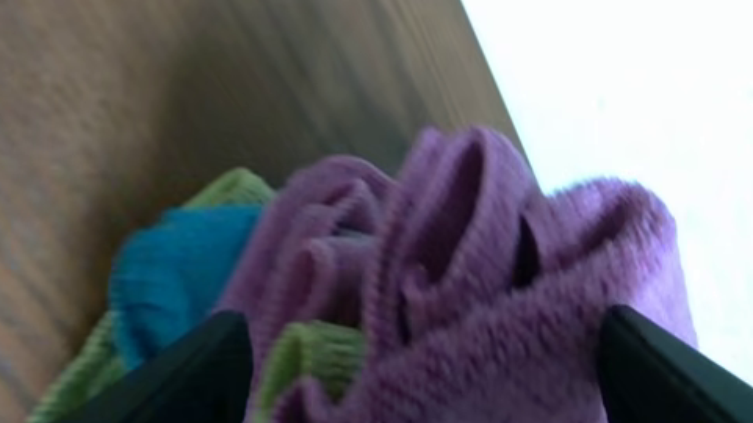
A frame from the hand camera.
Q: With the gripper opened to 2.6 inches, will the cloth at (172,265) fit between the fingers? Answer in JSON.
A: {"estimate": true}
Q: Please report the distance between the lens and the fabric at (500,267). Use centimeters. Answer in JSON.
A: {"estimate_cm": 9.5}
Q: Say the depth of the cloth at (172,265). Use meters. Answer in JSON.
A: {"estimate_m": 0.143}
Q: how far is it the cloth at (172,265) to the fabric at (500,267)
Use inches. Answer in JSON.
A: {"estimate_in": 3.8}
